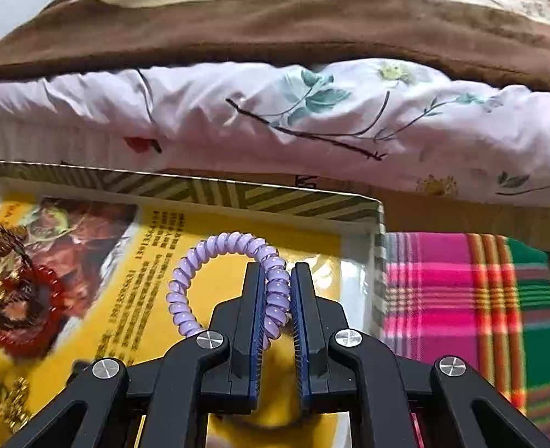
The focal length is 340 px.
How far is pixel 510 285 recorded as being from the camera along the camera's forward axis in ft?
0.53

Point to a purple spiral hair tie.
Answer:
(222, 254)

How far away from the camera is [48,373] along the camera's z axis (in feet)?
0.50

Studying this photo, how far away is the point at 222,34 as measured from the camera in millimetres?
449

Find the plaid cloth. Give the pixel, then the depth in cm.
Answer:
[467, 304], 16.1 cm

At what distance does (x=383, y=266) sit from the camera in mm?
141

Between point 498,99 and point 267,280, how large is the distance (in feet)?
1.23

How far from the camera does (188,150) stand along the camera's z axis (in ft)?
1.42

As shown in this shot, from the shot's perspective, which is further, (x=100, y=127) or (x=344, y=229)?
(x=100, y=127)

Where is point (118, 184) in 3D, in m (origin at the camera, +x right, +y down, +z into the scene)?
(-0.104, -0.024, 0.205)

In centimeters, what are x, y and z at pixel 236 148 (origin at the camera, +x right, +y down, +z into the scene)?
(-4.8, -9.3, 40.6)

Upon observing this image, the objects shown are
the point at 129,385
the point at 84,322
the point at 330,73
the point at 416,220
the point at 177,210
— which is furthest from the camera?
the point at 416,220

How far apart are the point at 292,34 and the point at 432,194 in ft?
0.98

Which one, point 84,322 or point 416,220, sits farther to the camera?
point 416,220

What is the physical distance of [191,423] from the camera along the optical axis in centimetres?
5.7

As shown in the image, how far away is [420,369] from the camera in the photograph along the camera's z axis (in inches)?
2.98

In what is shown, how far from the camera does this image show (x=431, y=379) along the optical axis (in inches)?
2.82

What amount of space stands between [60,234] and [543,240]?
2.043 ft

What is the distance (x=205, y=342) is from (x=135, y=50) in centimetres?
51.3
